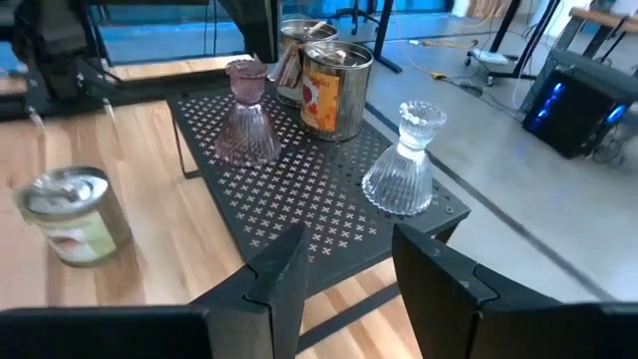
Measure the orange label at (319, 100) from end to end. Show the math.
Real span ≈ 6.2 cm
Edges: (317, 128), (321, 73)
Span in the image = sqrt((321 - 317)^2 + (128 - 73)^2) = 55 px
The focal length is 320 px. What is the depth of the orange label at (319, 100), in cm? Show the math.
Distance = focal length * real span / span in the image = 320 * 6.2 / 55 = 36.1 cm
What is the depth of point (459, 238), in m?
1.581
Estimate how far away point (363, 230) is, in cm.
27.9
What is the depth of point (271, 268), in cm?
7.2
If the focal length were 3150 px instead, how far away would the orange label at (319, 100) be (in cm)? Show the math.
Distance = focal length * real span / span in the image = 3150 * 6.2 / 55 = 355.1 cm
